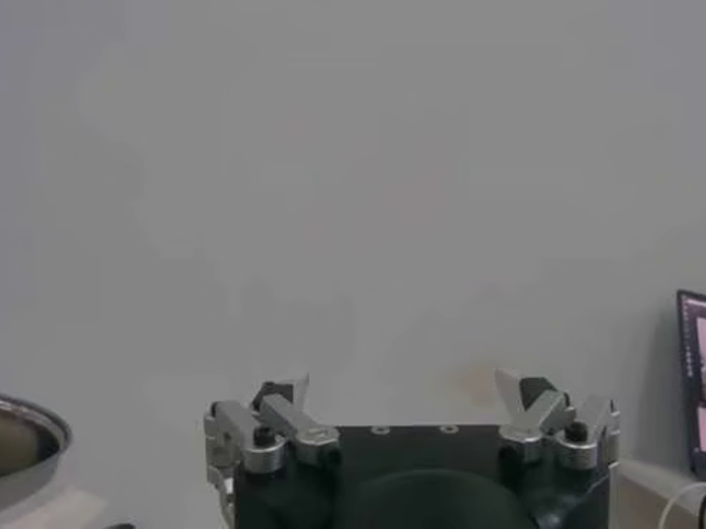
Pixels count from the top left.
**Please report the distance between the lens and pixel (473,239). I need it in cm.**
About 70.2 cm

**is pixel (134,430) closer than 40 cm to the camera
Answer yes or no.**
No

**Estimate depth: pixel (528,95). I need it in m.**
About 0.723 m

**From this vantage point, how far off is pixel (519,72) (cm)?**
About 72.6 cm

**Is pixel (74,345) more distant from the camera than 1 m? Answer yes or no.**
No

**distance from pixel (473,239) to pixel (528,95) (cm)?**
About 24.4 cm

